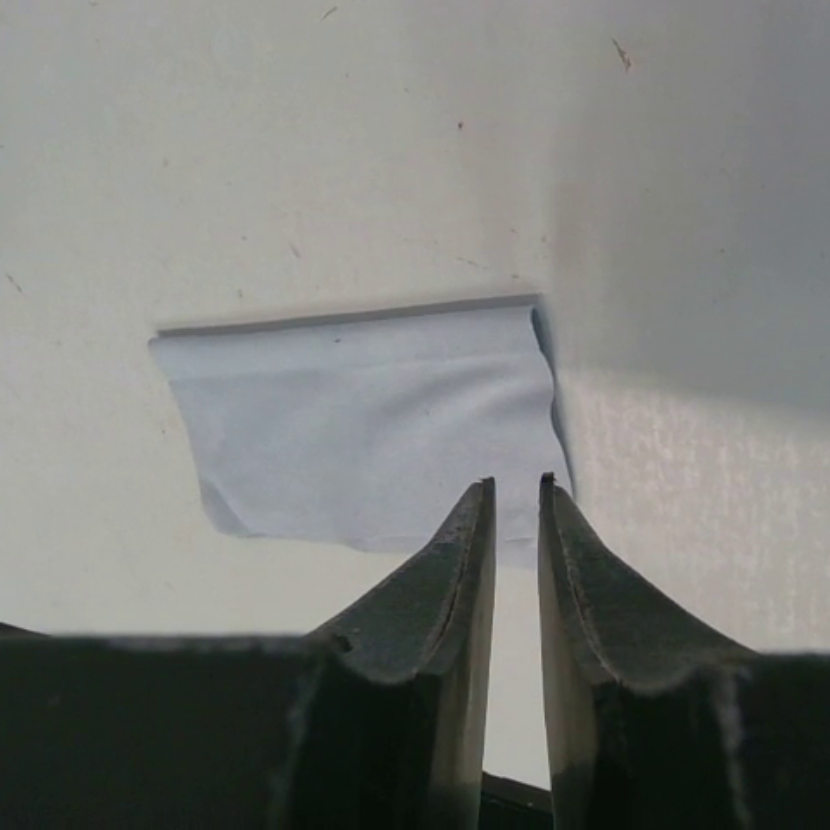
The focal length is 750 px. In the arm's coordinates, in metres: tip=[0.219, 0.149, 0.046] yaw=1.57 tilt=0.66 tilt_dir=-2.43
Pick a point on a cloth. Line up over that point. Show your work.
Cloth: at (351, 415)
Going straight down, the gripper lands at: (587, 428)
Gap right in the image ≈ -0.071 m
Gap up in the image ≈ -0.010 m
Image right, in the arm's axes = (cos(yaw), sin(yaw)) = (cos(1.57), sin(1.57)) = (0.001, 1.000)
Image up, in the arm's axes = (-sin(yaw), cos(yaw)) = (-1.000, 0.001)
Move = gap right × image right + gap up × image up = -0.071 × (0.001, 1.000) + (-0.010) × (-1.000, 0.001) = (0.010, -0.071) m
Goal = tip + move = (0.219, 0.149) + (0.010, -0.071) = (0.229, 0.078) m
Distance to move = √(0.010² + (-0.071)²) = 0.072 m
Already lined up (within 0.02 m)? 0.072 ≥ 0.02, so no
